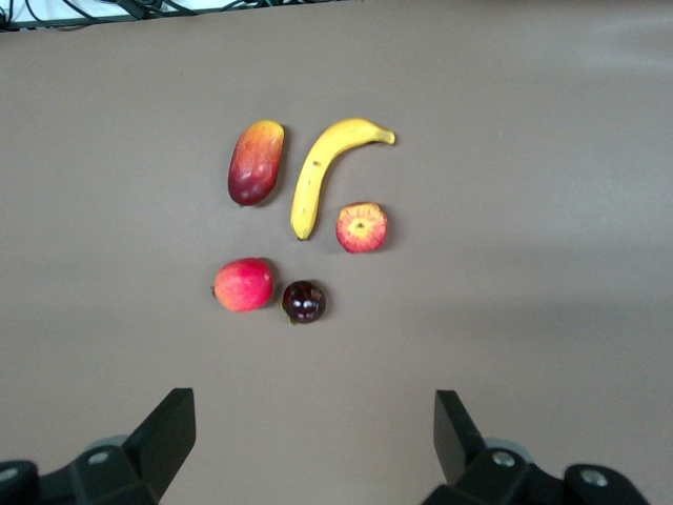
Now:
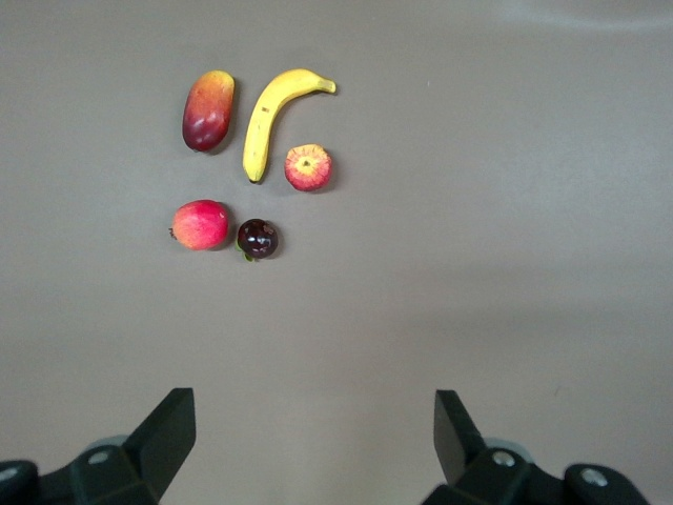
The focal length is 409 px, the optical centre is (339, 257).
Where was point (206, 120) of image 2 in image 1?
[253, 174]
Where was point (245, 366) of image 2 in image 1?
[285, 434]
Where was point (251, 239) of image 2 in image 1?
[297, 304]
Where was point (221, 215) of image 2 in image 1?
[266, 276]
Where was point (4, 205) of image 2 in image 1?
[50, 252]
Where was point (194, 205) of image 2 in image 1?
[237, 266]
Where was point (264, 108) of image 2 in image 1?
[315, 162]
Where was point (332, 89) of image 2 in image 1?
[391, 141]
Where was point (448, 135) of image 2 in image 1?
[522, 192]
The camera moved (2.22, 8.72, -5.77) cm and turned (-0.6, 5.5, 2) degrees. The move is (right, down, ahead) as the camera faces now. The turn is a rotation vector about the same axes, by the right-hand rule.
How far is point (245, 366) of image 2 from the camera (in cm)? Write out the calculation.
Match in image 1: (285, 434)
Lens distortion: small
Without the rotation = (285, 434) rotated by (0.6, -5.5, -2) degrees = (251, 434)
Disparity in y = 434 − 366 = 68 px
Pixels from centre = 434 − 257 = 177 px
Depth = (focal length × move down − pixels from centre × move ahead) / disparity = (409 × 8.72 − 177 × (-5.77)) / 68 = (3566.48 − (-1021.29)) / 68 = 4587.77 / 68 = 67.5 cm
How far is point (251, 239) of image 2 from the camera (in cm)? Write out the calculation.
Match in image 1: (297, 304)
Lens distortion: small
Without the rotation = (297, 304) rotated by (0.6, -5.5, -2) degrees = (259, 302)
Disparity in y = 302 − 239 = 63 px
Pixels from centre = 302 − 257 = 45 px
Depth = (focal length × move down − pixels from centre × move ahead) / disparity = (409 × 8.72 − 45 × (-5.77)) / 63 = (3566.48 − (-259.65)) / 63 = 3826.13 / 63 = 60.7 cm
